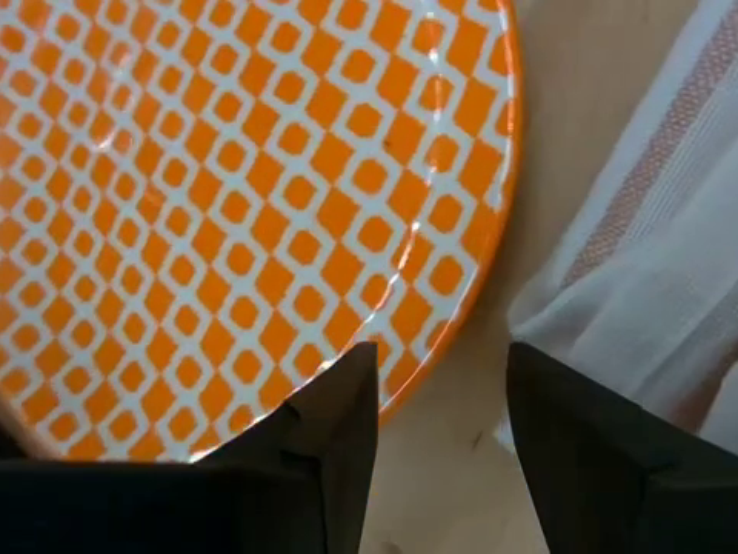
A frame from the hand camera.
Which is the more distant of the point at (169, 83) and the point at (435, 294)?
the point at (169, 83)

What's the depth to the point at (300, 174), in inches? Round it.
6 inches

What depth would a depth sensor at the camera report for the point at (565, 70), in inches? Round it.
5 inches

Please estimate how far the point at (300, 174) lies from the point at (435, 294). [inches] Round it.
2 inches

how far is it the point at (565, 70) to the point at (525, 148)
[inches] Round it.
1 inch

From the camera's point of view, is the point at (156, 217) or the point at (525, 148) farther away?
the point at (156, 217)

Depth to the point at (254, 36), please. [inches] Round it.
6 inches

